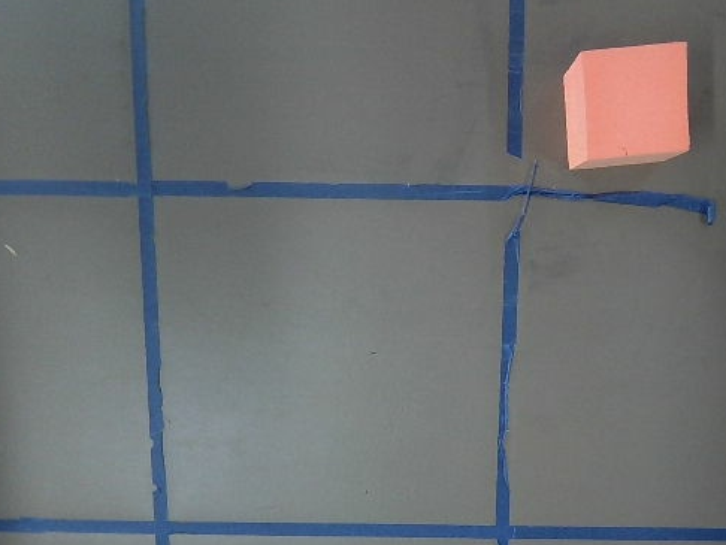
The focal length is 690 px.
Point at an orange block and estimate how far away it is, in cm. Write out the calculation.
Pixel: (626, 93)
Edges: (624, 48), (630, 163)
Span in the image = √((630 − 624)² + (163 − 48)²) = 115 px
True span ≈ 6.3 cm
Depth = focal length × true span / span in the image = 690 × 6.3 / 115 = 37.8 cm
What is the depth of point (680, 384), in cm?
48.2
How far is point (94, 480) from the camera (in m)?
0.492
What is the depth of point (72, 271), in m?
0.469
